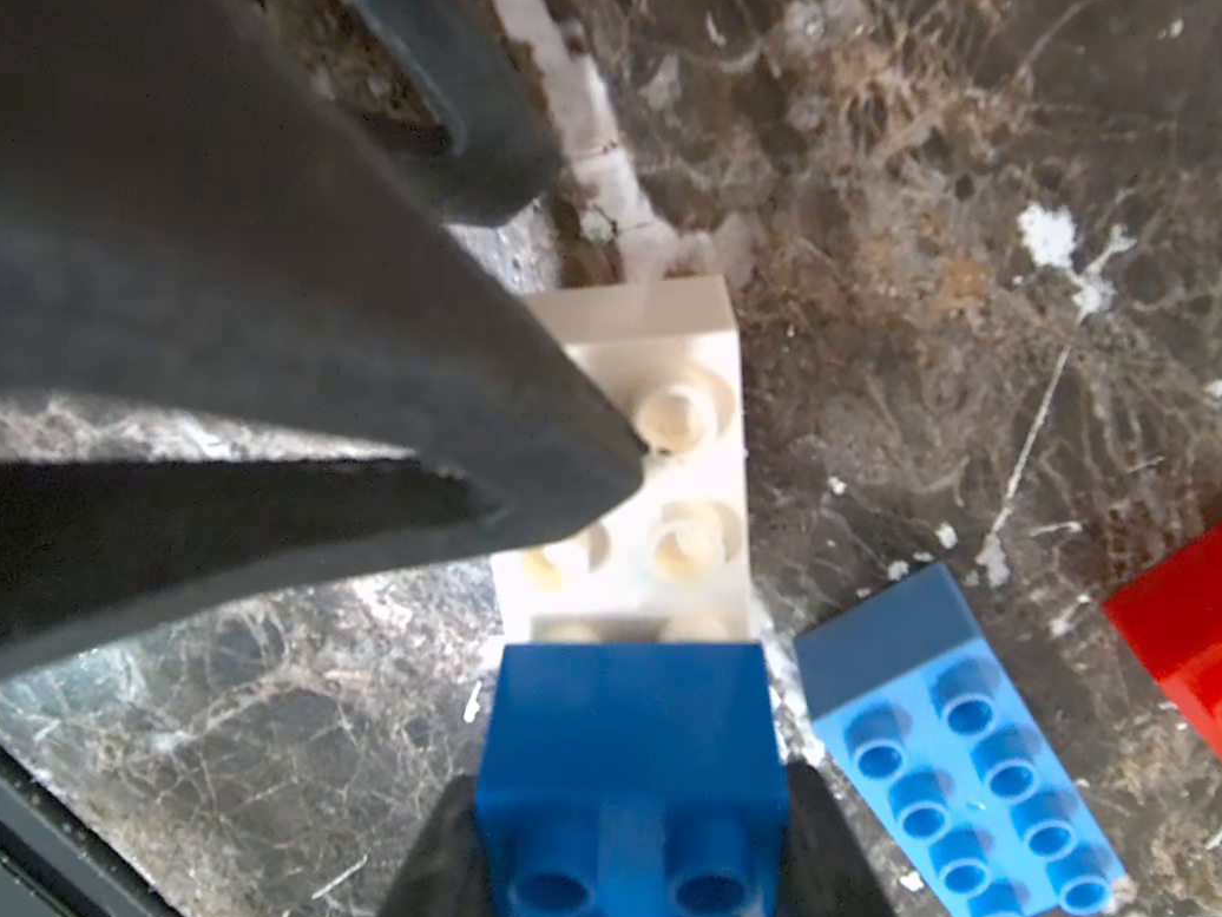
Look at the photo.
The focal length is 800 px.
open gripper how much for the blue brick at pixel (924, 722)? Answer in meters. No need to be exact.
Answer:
0.03 m
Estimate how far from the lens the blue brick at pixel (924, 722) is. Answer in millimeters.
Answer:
133 mm
